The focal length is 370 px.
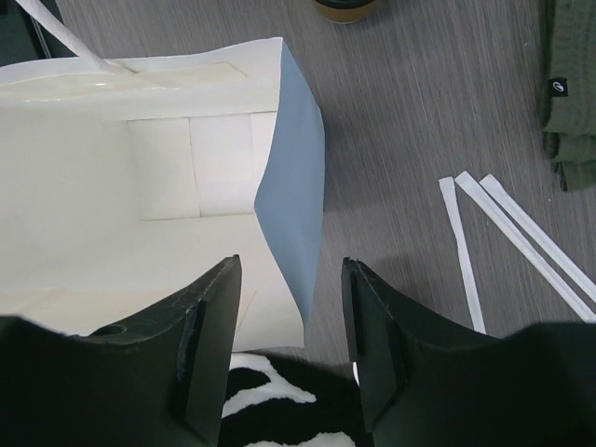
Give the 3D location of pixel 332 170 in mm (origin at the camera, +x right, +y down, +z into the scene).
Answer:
(35, -55, 386)

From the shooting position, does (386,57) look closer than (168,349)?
No

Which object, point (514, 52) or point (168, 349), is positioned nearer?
point (168, 349)

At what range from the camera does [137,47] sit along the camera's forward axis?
0.376 meters

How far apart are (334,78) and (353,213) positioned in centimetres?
14.0

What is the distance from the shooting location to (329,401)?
39.6 cm

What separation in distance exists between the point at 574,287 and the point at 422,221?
7.05 inches

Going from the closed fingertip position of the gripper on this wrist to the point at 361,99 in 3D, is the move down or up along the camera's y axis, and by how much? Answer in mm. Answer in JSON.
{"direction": "up", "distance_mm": 143}

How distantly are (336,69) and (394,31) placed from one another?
65 mm

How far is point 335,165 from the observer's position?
1.260 feet

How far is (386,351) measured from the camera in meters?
0.084

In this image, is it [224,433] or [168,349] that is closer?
[168,349]

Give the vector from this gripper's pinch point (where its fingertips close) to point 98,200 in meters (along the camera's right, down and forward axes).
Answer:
(-0.183, -0.039, 0.185)

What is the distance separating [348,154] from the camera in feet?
1.249

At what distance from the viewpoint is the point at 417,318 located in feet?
0.280

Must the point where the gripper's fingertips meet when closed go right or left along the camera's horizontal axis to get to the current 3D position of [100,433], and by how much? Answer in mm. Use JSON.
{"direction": "left", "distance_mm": 26}

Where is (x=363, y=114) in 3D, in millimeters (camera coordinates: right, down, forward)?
(65, -111, 371)

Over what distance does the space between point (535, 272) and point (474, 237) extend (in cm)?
7.7

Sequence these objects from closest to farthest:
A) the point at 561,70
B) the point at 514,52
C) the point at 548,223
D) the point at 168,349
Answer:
the point at 168,349 → the point at 561,70 → the point at 514,52 → the point at 548,223

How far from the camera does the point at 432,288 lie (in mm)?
403

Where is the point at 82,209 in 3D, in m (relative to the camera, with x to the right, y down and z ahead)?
(-0.188, -0.012, 0.313)

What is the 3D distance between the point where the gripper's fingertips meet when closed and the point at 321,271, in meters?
0.265

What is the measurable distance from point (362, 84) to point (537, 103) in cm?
17.2

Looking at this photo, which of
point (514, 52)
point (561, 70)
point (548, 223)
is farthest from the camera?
point (548, 223)

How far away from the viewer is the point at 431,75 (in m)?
0.357

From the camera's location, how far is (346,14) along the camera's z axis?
321 mm

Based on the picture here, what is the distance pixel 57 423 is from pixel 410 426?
0.061 meters
